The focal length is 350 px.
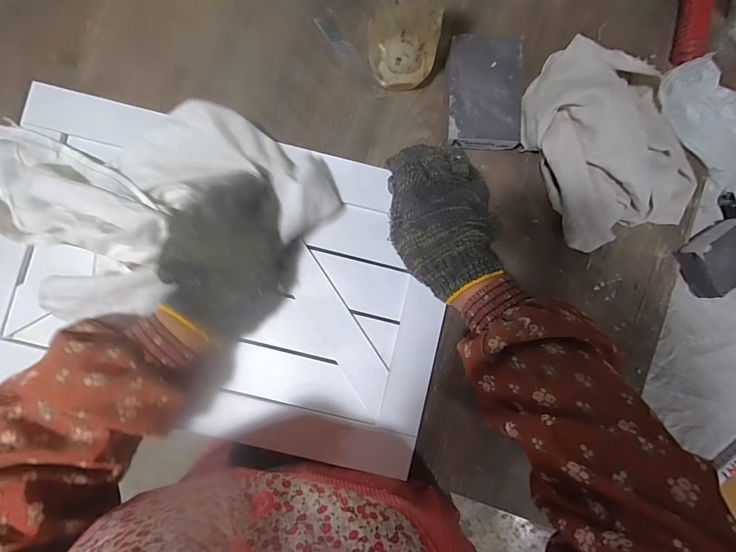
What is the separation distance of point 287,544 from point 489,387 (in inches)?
6.76

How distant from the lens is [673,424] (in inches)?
14.19

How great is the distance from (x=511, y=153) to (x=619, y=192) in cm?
10.2

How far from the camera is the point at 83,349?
0.230 meters

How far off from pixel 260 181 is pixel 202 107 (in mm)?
82

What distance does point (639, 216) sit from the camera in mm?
329

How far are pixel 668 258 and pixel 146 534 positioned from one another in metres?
0.475

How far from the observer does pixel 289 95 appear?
350 millimetres

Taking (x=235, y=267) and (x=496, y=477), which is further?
(x=496, y=477)

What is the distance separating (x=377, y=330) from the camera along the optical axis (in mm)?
333

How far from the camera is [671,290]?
1.185ft

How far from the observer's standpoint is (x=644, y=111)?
0.349m

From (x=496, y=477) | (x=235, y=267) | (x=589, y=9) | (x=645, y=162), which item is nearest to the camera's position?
(x=235, y=267)

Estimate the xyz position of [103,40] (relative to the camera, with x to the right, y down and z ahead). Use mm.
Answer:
(-257, -229, 345)

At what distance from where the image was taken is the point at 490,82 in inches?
13.20

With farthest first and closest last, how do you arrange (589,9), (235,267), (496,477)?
(589,9)
(496,477)
(235,267)

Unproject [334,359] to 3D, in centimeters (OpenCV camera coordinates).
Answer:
(-3.0, 7.7, 32.6)

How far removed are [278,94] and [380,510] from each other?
362mm

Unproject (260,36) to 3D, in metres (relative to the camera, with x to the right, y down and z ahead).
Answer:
(-0.106, -0.236, 0.350)

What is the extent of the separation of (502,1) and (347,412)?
0.442 meters

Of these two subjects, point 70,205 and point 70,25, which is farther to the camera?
point 70,25

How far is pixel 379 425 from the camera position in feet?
1.056
